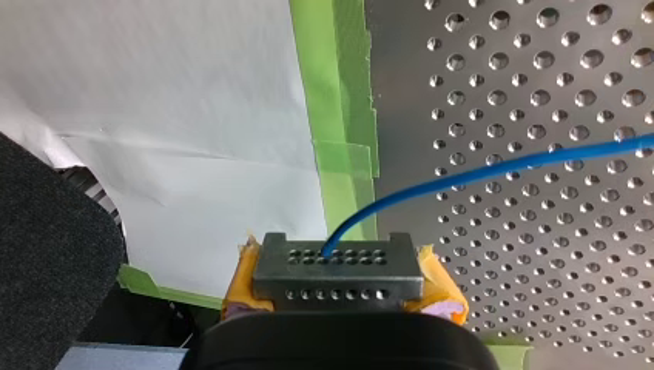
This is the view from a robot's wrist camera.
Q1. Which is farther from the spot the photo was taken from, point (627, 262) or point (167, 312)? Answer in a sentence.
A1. Between point (627, 262) and point (167, 312), the one lying at greater depth is point (167, 312).

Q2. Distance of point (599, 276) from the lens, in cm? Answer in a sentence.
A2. The camera depth at point (599, 276) is 30 cm.

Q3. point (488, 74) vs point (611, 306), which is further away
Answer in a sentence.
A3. Comparing point (611, 306) and point (488, 74), the more distant object is point (611, 306).

